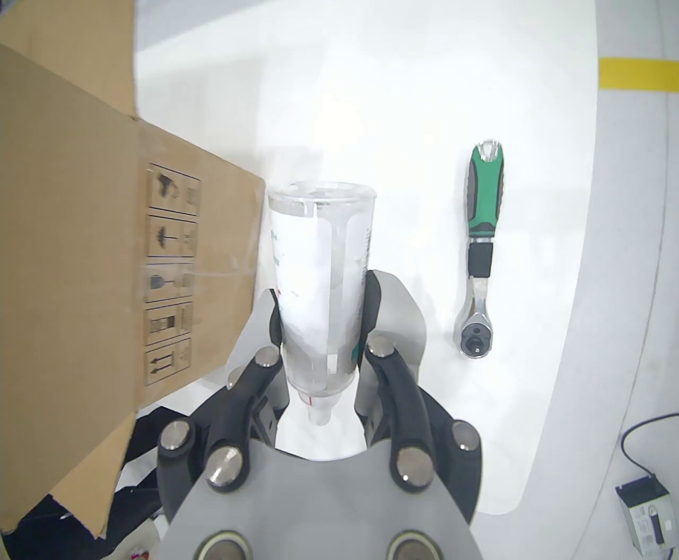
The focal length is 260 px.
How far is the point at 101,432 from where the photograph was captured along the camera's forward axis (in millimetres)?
179

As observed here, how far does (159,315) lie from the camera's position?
0.22 m

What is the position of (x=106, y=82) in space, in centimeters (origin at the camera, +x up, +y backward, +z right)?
(14.5, -17.0, -16.5)

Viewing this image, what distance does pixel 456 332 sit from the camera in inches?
10.71

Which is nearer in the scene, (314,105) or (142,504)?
(314,105)

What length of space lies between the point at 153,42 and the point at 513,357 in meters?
0.66

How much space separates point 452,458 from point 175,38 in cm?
56.3

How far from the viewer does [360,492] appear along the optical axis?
0.05m

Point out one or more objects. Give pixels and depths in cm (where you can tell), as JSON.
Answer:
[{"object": "box", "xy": [80, 211], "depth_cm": 13.9}, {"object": "clear bottle", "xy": [318, 238]}, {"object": "green handle", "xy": [486, 192], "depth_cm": 22.8}]

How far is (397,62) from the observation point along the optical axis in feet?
0.85

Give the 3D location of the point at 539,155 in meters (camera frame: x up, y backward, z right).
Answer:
(0.119, -0.231, 0.196)

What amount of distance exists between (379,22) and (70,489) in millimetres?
556

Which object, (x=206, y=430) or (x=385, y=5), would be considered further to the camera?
(x=385, y=5)

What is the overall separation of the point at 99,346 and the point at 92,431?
61 mm

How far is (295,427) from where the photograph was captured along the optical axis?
355 millimetres

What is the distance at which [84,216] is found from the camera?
14.3cm

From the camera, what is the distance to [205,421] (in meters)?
0.08
